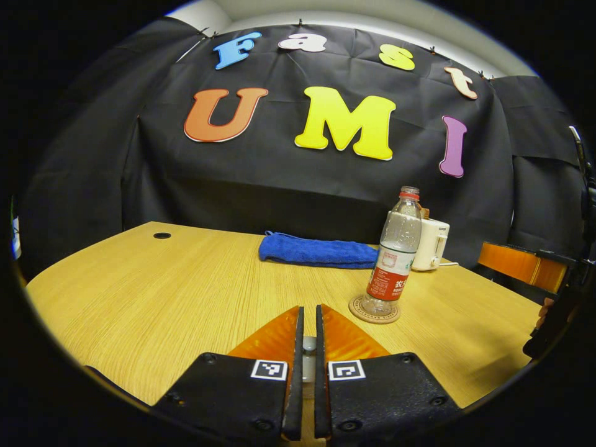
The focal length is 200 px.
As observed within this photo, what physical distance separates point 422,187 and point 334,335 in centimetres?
72.4

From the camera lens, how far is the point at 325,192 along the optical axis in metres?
0.621

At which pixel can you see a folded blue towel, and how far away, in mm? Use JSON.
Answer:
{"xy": [316, 250], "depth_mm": 493}

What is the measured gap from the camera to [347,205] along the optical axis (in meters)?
0.635

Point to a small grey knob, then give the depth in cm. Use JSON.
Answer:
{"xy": [309, 346], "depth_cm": 8.6}

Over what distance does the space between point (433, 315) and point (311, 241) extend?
1.295ft

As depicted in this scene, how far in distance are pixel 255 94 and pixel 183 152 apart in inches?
13.98

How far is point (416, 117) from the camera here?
1.893 ft

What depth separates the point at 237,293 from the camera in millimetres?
297

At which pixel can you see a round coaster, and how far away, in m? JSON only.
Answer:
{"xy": [357, 308], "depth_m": 0.285}

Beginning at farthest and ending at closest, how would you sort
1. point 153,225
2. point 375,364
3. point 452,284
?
point 153,225
point 452,284
point 375,364

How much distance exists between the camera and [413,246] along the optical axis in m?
0.239

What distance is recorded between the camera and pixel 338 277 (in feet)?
1.344

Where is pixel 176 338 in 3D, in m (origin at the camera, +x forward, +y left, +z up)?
(0.163, 0.148, -0.151)

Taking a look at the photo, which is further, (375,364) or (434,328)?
(434,328)

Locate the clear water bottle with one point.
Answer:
(397,248)

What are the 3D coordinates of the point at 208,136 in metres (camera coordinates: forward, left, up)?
(0.584, 0.316, 0.341)

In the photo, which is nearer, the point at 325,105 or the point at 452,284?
the point at 452,284

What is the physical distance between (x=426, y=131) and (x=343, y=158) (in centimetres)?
38.8

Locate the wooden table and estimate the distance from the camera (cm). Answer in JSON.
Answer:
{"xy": [167, 292], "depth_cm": 24.7}

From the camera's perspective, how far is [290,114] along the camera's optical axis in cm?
59.5

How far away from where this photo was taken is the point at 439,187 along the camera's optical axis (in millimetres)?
619
